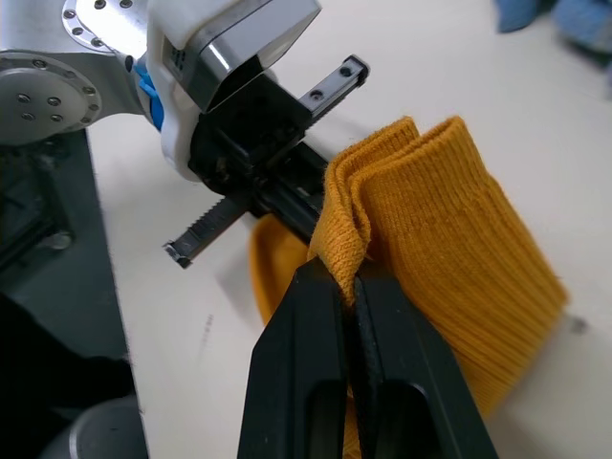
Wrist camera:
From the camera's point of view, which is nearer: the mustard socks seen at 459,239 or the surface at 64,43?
the mustard socks seen at 459,239
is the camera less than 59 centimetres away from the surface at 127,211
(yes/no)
yes
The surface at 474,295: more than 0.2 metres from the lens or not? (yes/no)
no
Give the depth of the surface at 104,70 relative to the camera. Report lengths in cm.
roughly 17.7 centimetres
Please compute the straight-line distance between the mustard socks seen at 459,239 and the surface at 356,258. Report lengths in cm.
roughly 3.0 centimetres
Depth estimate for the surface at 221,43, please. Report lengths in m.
roughly 0.102 metres
